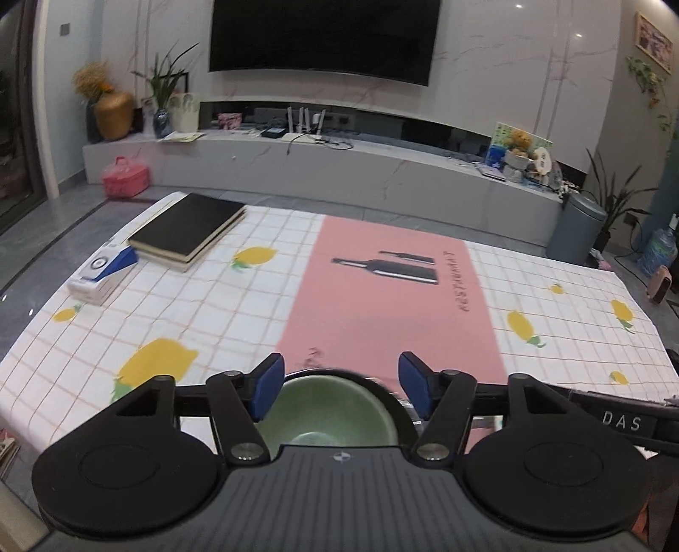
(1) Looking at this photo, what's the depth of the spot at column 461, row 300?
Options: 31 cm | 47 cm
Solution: 47 cm
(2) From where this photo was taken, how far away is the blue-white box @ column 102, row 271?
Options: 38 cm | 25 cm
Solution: 38 cm
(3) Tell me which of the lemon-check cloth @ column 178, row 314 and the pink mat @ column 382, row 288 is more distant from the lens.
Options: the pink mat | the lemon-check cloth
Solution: the pink mat
